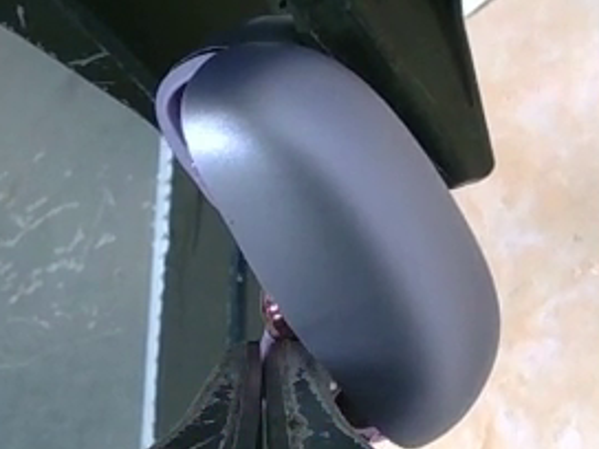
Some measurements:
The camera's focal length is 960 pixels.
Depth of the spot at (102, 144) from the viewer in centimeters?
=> 57.3 cm
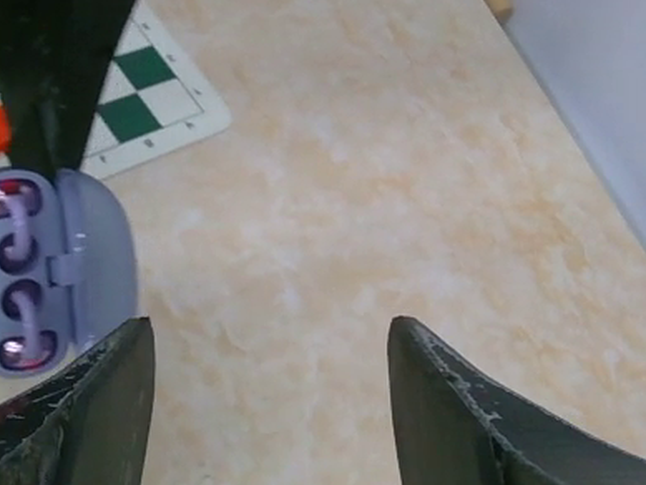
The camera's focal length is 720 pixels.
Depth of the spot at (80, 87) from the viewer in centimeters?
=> 21.5 cm
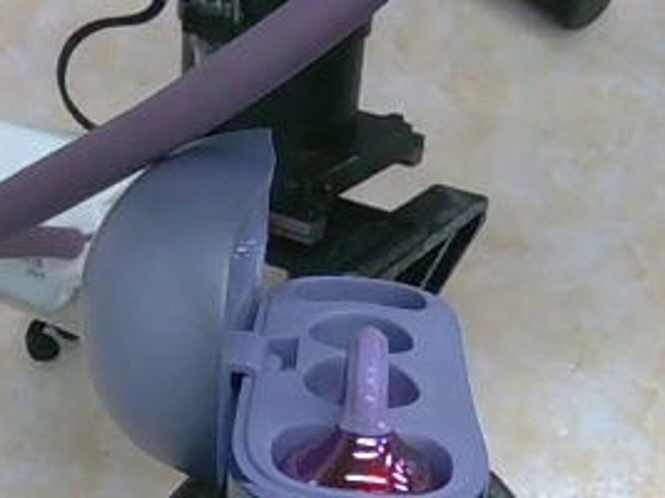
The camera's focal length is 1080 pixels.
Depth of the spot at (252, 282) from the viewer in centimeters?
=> 12.9 cm
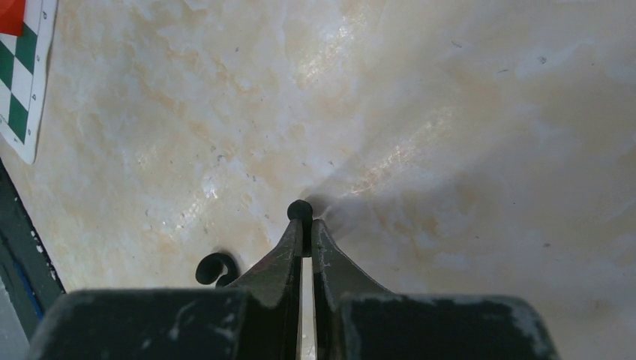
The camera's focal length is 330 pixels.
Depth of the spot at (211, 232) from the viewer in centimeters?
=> 20.6 cm
